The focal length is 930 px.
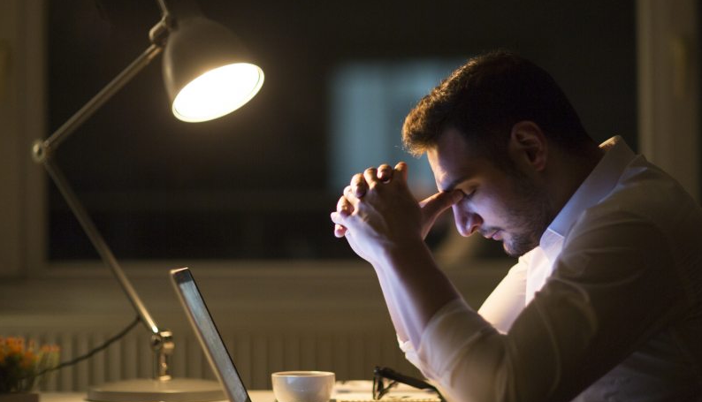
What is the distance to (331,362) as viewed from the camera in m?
2.51

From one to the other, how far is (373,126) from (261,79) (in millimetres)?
6407

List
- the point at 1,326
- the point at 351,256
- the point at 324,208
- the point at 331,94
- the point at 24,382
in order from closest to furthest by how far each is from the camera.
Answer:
the point at 24,382
the point at 1,326
the point at 351,256
the point at 324,208
the point at 331,94

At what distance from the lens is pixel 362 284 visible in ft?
8.85

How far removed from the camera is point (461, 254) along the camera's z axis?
111 inches

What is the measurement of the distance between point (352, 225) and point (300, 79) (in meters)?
8.98

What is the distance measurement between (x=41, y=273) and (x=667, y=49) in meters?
1.94

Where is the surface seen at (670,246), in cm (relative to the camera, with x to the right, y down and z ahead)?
(41, 6, 119)

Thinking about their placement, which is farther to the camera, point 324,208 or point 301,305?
point 324,208

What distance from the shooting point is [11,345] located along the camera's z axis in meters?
1.08

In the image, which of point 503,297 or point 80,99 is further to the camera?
point 80,99

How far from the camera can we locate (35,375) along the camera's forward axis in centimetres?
109

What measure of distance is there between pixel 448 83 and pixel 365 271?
1.31 metres

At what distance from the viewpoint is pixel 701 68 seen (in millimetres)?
2756

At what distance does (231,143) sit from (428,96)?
6.30m

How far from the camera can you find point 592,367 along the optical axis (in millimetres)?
1105

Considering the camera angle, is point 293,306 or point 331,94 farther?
point 331,94

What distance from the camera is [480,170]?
4.65 ft

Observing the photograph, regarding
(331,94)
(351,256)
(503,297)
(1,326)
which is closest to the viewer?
(503,297)

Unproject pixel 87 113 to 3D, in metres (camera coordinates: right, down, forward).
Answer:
(-0.53, -0.17, 1.86)

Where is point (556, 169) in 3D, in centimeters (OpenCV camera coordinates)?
(32, -5, 143)

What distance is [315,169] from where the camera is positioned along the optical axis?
9705mm

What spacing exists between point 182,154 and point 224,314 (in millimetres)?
1505
